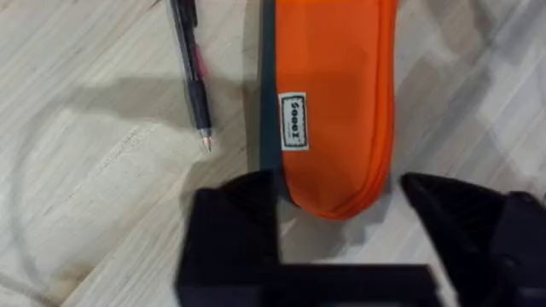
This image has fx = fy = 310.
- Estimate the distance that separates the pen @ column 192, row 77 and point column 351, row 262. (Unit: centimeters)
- 19.9 centimeters
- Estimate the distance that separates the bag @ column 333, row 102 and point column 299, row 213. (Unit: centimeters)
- 10.8 centimeters
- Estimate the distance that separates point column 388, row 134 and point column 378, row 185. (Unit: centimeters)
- 3.2 centimeters
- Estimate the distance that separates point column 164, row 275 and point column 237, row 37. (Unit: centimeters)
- 18.4 centimeters
